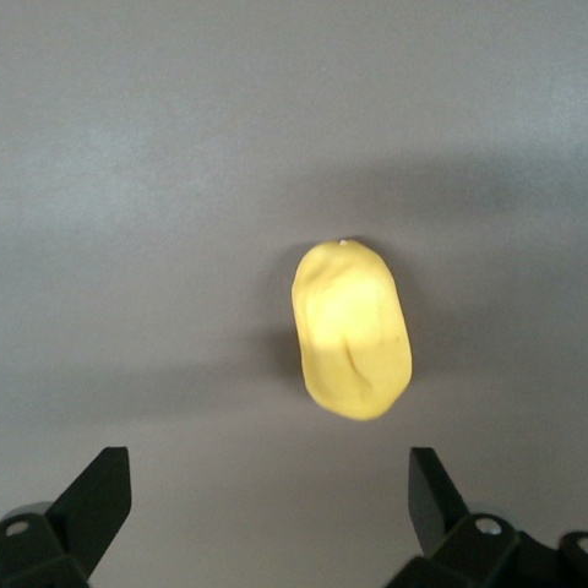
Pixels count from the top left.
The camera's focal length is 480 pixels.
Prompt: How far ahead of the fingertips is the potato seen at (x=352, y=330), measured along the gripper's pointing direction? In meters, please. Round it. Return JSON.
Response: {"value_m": 0.05}

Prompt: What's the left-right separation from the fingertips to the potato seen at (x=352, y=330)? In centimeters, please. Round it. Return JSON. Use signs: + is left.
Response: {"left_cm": -3}

